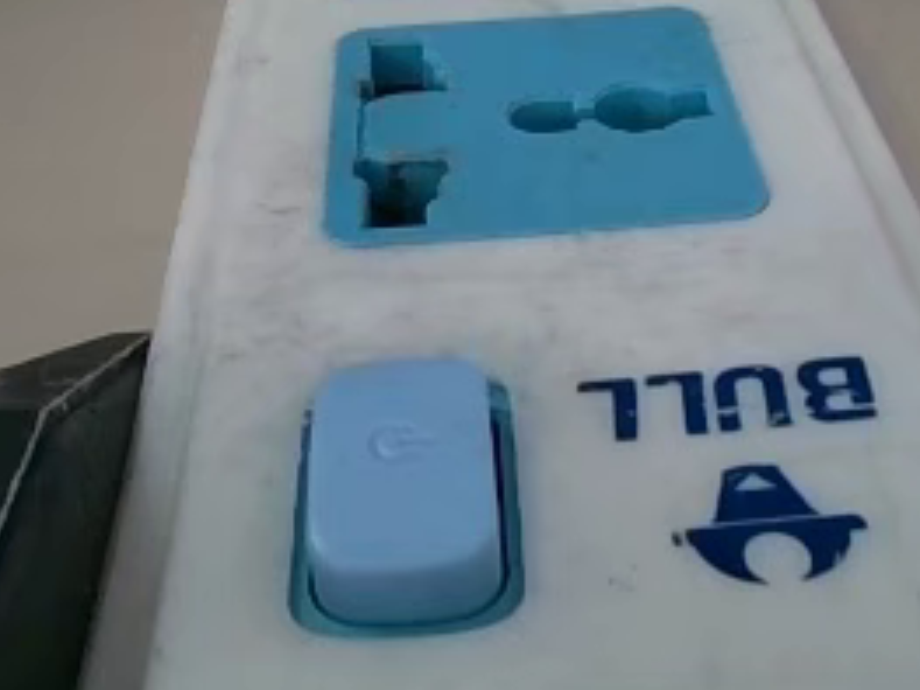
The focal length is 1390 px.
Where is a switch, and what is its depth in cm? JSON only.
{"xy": [404, 464], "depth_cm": 7.6}
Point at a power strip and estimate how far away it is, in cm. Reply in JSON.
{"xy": [603, 586], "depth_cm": 7.3}
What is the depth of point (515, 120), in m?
0.12
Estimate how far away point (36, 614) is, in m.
0.07
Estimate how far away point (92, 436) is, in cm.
8.2
